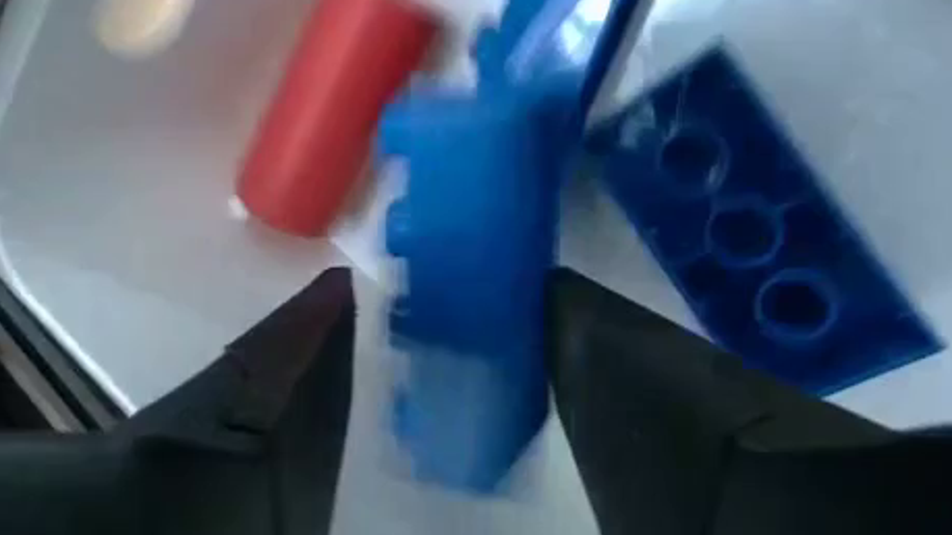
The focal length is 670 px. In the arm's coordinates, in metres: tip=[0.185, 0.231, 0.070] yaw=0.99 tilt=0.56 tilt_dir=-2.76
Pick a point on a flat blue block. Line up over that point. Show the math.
Flat blue block: pixel (751, 222)
Where the gripper would land: (446, 301)
Error right in the picture ≈ 0.044 m
Error up in the picture ≈ 0.011 m
Picture right, in the arm's axes = (cos(yaw), sin(yaw)) = (cos(0.99), sin(0.99)) = (0.549, 0.836)
Picture up, in the arm's axes = (-sin(yaw), cos(yaw)) = (-0.836, 0.549)
Move = error right × picture right + error up × picture up = 0.044 × (0.549, 0.836) + 0.011 × (-0.836, 0.549) = (0.015, 0.043) m
Target = tip + move = (0.185, 0.231) + (0.015, 0.043) = (0.200, 0.274) m
Distance to move = √(0.015² + 0.043²) = 0.046 m
Lined up before the move (within 0.02 m)? 0.046 ≥ 0.02, so no
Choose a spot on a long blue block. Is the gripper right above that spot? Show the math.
Long blue block: pixel (482, 303)
Where the gripper would land: (446, 301)
Error right in the picture ≈ 0.006 m
Error up in the picture ≈ -0.001 m
Picture right, in the arm's axes = (cos(yaw), sin(yaw)) = (cos(0.99), sin(0.99)) = (0.549, 0.836)
Picture up, in the arm's axes = (-sin(yaw), cos(yaw)) = (-0.836, 0.549)
Move = error right × picture right + error up × picture up = 0.006 × (0.549, 0.836) + (-0.001) × (-0.836, 0.549) = (0.004, 0.004) m
Target = tip + move = (0.185, 0.231) + (0.004, 0.004) = (0.189, 0.235) m
Distance to move = √(0.004² + 0.004²) = 0.006 m
Lined up (within 0.02 m)? 0.006 < 0.02, so yes
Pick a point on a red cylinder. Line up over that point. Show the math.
Red cylinder: pixel (326, 125)
Where the gripper would land: (446, 301)
Error right in the picture ≈ -0.038 m
Error up in the picture ≈ 0.030 m
Picture right, in the arm's axes = (cos(yaw), sin(yaw)) = (cos(0.99), sin(0.99)) = (0.549, 0.836)
Picture up, in the arm's axes = (-sin(yaw), cos(yaw)) = (-0.836, 0.549)
Move = error right × picture right + error up × picture up = -0.038 × (0.549, 0.836) + 0.030 × (-0.836, 0.549) = (-0.046, -0.015) m
Target = tip + move = (0.185, 0.231) + (-0.046, -0.015) = (0.139, 0.216) m
Distance to move = √((-0.046)² + (-0.015)²) = 0.048 m
Lined up before the move (within 0.02 m)? 0.048 ≥ 0.02, so no
